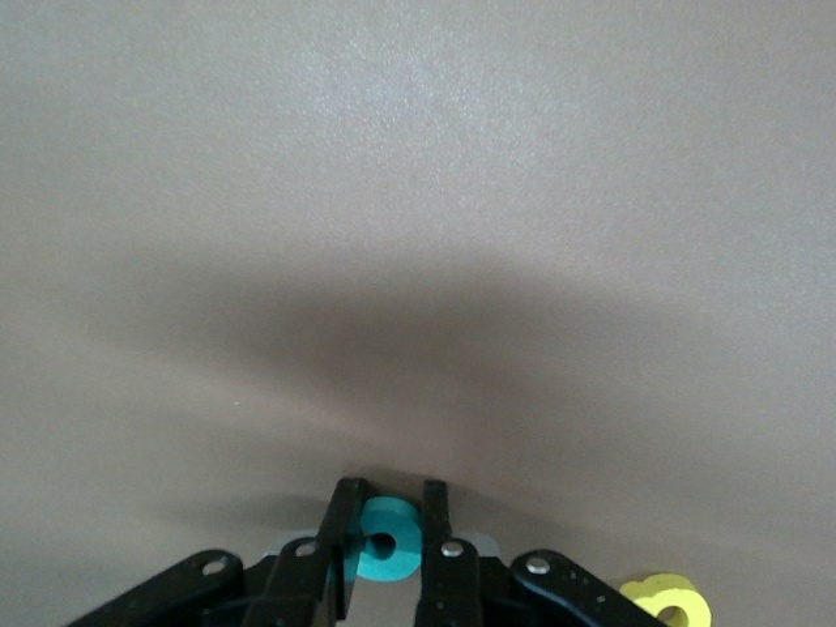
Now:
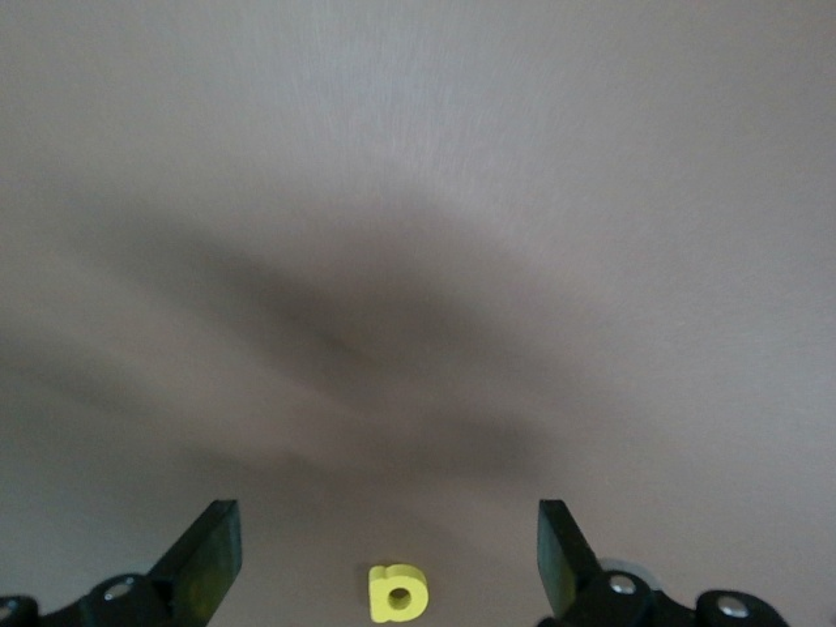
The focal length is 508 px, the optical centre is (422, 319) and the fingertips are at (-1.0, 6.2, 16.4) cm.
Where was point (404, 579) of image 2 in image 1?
[673, 593]
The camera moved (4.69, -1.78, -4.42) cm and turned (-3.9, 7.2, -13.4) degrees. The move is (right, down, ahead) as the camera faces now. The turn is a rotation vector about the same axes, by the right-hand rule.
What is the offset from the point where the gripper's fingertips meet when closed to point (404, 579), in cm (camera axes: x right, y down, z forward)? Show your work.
Same point in image 1: (673, 593)
Lens distortion: small
Corrected for the turn = (673, 593) rotated by (3.9, -7.2, 13.4) degrees = (532, 579)
Disparity in x = 532 - 404 = 128 px
Pixels from centre = 532 - 422 = 110 px
Depth = (focal length * move right - pixels from centre * move ahead) / disparity = (508 * 4.69 - 110 * (-4.42)) / 128 = (2382.52 - (-486.2)) / 128 = 2868.72 / 128 = 22.4 cm
Right of the camera = (x - centre x) * depth / focal length = (404 - 422) * 22.4 / 508 = -0.8 cm
Down from the camera = (y - centre y) * depth / focal length = (579 - 319) * 22.4 / 508 = 11.5 cm
Offset = (right, down, depth) - fingertips = (-0.8, 11.5, 22.4) - (-1.0, 6.2, 16.4) = (0.2, 5.3, 6.0) cm
Between the fingers? no
